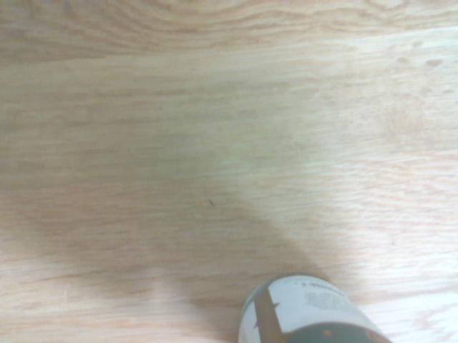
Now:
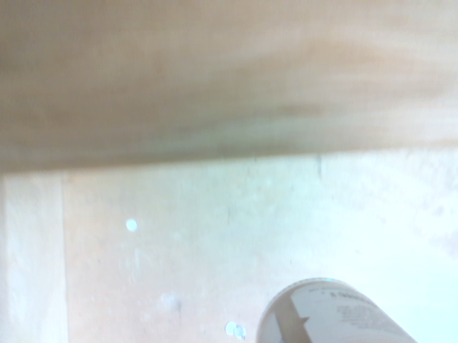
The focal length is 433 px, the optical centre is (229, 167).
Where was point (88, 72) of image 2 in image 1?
out of view
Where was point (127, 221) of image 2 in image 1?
out of view
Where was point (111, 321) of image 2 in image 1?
out of view
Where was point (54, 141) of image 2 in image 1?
out of view
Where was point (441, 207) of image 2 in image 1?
out of view
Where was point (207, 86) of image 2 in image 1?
out of view
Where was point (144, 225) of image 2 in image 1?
out of view
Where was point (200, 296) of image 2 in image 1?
out of view
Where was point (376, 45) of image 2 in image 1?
out of view
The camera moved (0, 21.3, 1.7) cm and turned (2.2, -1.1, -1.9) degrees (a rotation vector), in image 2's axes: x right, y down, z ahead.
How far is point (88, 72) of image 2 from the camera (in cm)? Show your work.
Same point in image 1: out of view, so can't triangulate
Estimated depth ≈ 15.6 cm
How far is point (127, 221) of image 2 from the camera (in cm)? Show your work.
Same point in image 1: out of view, so can't triangulate
Estimated depth ≈ 34.4 cm
